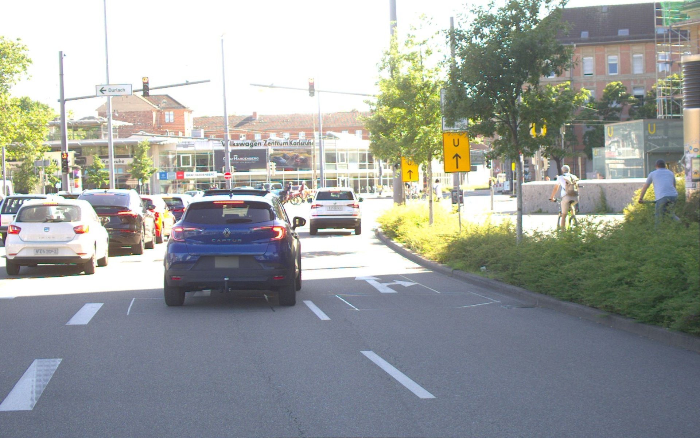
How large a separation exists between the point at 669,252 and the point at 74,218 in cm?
1311

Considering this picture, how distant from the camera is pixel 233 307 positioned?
16.9m

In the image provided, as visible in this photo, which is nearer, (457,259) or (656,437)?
(656,437)

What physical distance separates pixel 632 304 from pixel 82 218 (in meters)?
13.1

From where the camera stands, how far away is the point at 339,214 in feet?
140

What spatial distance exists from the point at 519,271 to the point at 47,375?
10.3 metres

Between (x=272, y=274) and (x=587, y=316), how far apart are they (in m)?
4.07

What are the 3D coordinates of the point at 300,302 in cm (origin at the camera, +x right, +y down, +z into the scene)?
(-63, 117, 1668)

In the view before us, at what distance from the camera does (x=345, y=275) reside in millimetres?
23193

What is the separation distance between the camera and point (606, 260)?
14.5 metres

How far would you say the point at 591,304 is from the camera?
15.7m

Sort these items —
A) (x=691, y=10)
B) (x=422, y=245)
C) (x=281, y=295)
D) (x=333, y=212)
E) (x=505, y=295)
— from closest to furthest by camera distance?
(x=281, y=295) < (x=505, y=295) < (x=422, y=245) < (x=333, y=212) < (x=691, y=10)

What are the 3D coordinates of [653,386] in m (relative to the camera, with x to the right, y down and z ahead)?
(2.40, 1.33, 9.77)

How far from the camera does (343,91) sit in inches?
2073

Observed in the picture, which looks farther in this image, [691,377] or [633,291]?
[633,291]

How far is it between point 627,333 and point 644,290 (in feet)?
1.80

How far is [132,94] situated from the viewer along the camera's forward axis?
169 ft

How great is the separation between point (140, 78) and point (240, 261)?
3649 cm

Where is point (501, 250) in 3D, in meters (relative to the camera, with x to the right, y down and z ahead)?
(2.73, 0.65, 22.27)

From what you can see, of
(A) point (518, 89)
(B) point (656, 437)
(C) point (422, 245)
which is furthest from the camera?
(C) point (422, 245)

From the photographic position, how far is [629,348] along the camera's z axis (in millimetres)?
12228

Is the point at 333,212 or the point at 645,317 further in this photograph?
the point at 333,212

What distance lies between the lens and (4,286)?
20.7m
